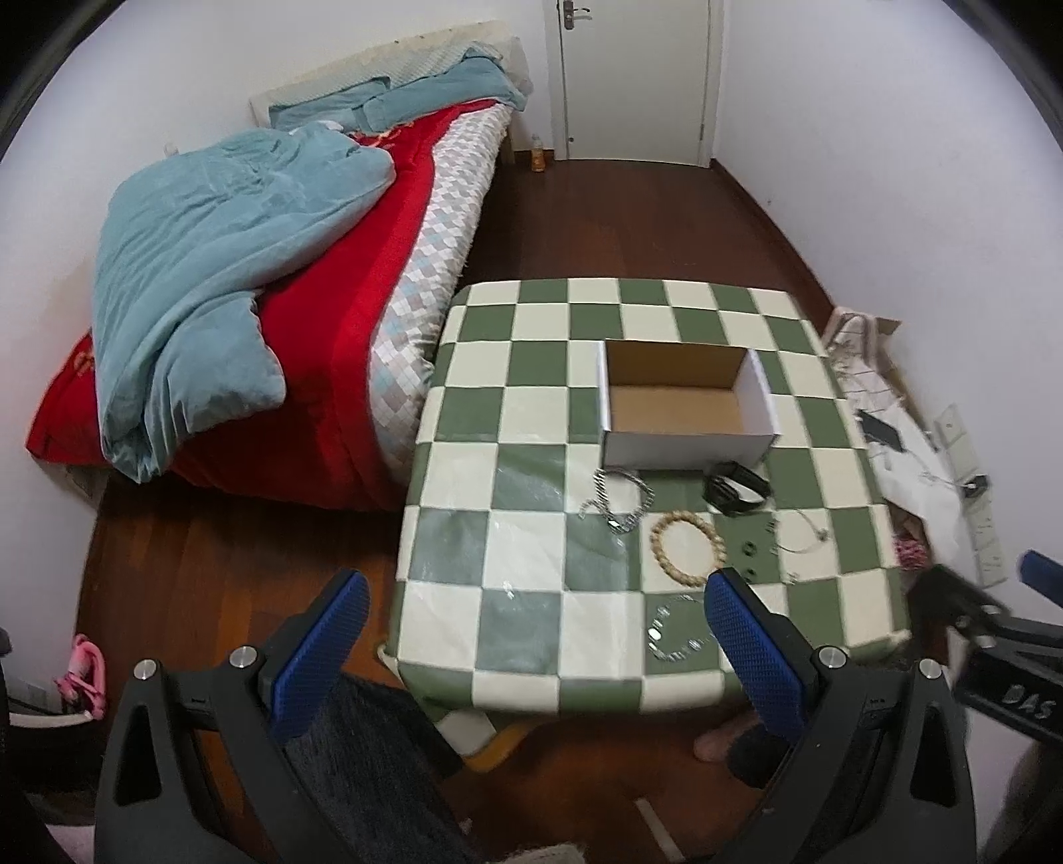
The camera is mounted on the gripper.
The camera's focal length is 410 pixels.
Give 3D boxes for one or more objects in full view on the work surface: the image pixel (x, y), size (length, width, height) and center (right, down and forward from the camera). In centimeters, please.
1. black watch: [718, 490]; [7.0, 5.3, 2.8]; [21.3, 5.8, 38.1] cm
2. open cardboard box: [664, 405]; [19.4, 13.8, 6.9]; [16.6, -3.0, 41.9] cm

